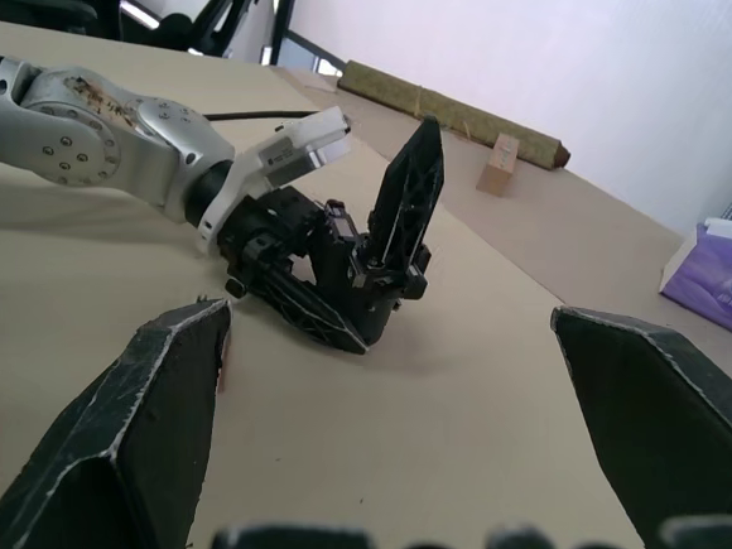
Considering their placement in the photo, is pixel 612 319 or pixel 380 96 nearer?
pixel 612 319

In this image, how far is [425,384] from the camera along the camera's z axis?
0.949 feet

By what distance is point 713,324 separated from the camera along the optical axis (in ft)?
1.56

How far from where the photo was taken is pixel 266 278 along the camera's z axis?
29.0cm

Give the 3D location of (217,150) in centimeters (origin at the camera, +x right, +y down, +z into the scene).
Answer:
(-9.2, -7.7, 30.9)

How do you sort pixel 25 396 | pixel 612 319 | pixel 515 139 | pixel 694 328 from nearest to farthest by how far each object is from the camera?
pixel 612 319 → pixel 25 396 → pixel 694 328 → pixel 515 139

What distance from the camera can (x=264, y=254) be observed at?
28.3cm

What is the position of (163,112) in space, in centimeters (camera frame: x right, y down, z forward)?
(-12.4, -9.9, 30.1)

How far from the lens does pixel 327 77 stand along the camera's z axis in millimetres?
834

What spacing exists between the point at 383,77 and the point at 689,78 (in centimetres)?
54.2

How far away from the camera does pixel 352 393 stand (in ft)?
0.88

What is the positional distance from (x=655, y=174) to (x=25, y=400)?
99.0 cm

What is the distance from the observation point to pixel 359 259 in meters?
0.27

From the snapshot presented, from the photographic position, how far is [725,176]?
839 mm

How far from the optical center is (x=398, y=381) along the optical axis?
285 mm

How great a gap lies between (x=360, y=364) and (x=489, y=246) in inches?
9.20

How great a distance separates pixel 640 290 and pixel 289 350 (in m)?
0.38

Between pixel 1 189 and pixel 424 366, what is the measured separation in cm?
29.1

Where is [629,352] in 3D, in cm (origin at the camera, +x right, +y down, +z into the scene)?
(4.2, 1.2, 7.8)

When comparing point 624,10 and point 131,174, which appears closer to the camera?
point 131,174

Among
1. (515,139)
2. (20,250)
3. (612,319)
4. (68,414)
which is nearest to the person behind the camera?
(68,414)

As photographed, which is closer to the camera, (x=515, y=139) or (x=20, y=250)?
(x=20, y=250)

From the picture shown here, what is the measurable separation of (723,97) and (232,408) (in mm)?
965
